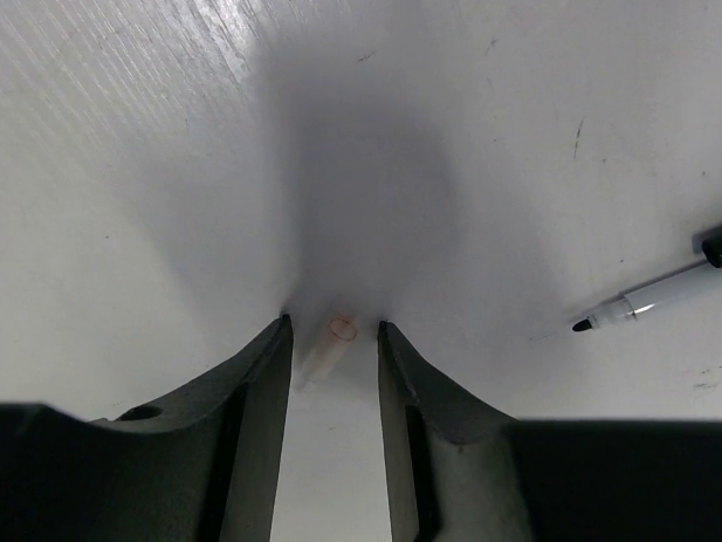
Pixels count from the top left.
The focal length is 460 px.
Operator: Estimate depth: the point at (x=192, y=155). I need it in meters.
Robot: 0.116
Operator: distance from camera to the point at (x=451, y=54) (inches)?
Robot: 4.1
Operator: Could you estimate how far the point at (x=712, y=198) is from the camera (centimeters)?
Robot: 12.4
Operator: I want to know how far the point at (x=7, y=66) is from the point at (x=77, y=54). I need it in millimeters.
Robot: 17
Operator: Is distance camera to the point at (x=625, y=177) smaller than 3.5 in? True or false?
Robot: false
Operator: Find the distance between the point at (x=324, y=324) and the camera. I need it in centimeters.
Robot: 15.0
